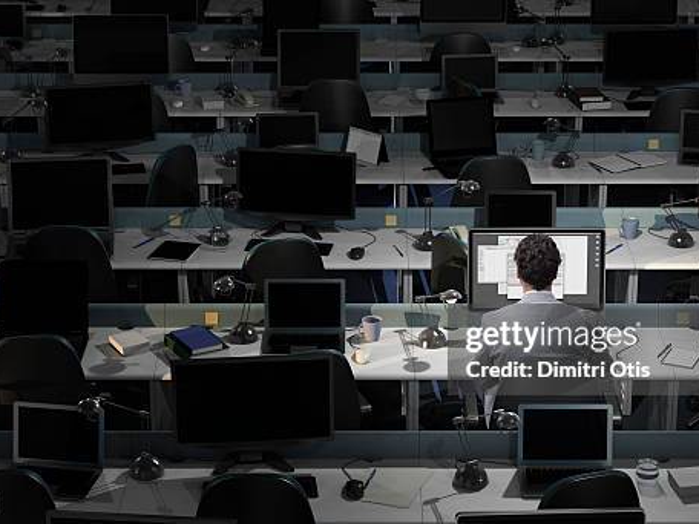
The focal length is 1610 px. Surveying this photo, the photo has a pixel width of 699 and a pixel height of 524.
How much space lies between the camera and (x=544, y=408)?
230 inches

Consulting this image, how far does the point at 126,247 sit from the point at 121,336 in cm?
129

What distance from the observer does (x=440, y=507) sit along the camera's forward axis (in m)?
5.83

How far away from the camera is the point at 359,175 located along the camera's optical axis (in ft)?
30.5

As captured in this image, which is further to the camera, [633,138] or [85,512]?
[633,138]

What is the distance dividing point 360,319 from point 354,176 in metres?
1.26

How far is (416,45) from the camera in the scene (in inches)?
472

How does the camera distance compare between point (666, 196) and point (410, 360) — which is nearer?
point (410, 360)

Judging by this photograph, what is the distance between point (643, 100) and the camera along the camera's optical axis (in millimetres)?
10741

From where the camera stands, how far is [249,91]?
10959 mm

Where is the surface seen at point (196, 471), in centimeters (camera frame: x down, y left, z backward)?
(79, 57, -608)

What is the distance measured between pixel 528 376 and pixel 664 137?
3397 mm

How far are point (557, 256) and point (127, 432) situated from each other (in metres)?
1.98

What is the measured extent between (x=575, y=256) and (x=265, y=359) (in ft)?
6.52

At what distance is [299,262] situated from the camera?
25.1ft

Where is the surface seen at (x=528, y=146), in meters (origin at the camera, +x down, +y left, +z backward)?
(-0.69, -1.07, -9.61)

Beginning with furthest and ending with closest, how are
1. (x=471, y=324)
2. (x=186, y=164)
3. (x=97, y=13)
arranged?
1. (x=97, y=13)
2. (x=186, y=164)
3. (x=471, y=324)

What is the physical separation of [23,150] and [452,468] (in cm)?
456

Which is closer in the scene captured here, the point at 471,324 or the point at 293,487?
the point at 293,487

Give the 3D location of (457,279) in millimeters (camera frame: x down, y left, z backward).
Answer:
(85, -522, -7773)

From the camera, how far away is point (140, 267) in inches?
319

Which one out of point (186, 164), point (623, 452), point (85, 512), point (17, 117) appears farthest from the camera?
point (17, 117)

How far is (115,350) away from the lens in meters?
7.06
